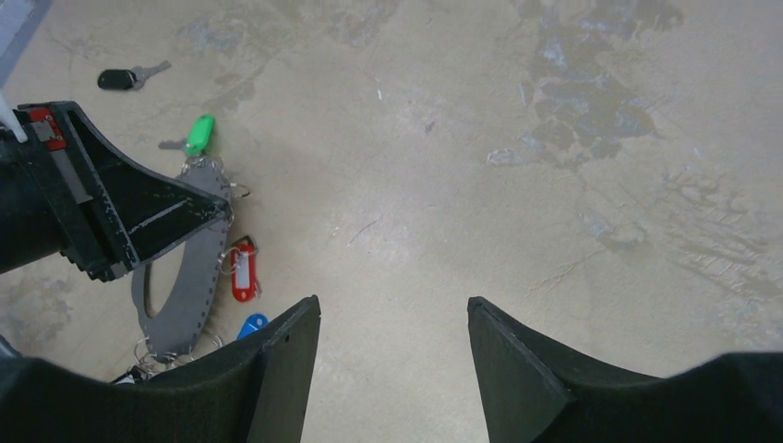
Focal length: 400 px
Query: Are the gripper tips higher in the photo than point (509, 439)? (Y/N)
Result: Y
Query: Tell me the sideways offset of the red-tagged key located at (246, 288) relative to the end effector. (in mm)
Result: 126 mm left
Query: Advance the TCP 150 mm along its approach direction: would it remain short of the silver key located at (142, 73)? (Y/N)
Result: Y
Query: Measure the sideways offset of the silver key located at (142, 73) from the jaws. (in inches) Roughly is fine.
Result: 10 in left
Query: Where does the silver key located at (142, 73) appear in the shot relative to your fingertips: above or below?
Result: above
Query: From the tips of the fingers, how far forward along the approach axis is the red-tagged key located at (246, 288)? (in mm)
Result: about 111 mm
